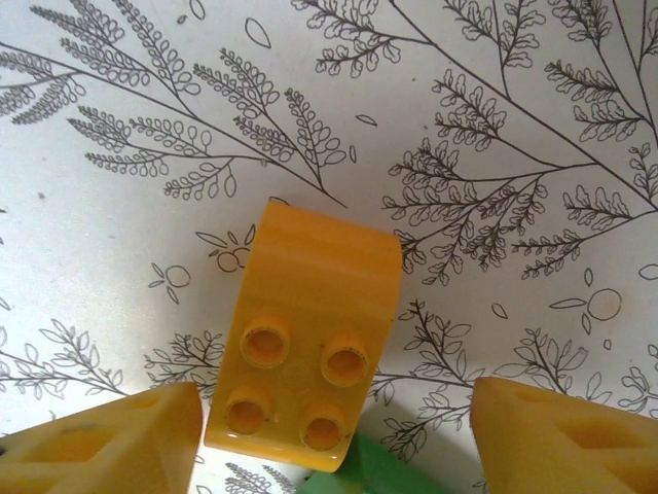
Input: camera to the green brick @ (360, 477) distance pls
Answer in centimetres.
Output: ~9 centimetres
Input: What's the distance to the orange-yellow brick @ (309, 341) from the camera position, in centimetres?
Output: ~8 centimetres
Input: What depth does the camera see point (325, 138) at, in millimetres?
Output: ~90 millimetres
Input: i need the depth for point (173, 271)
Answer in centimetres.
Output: ~10 centimetres
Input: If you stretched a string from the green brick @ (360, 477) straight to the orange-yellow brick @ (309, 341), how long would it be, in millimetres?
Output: ~40 millimetres
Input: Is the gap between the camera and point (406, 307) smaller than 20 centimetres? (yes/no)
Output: Yes
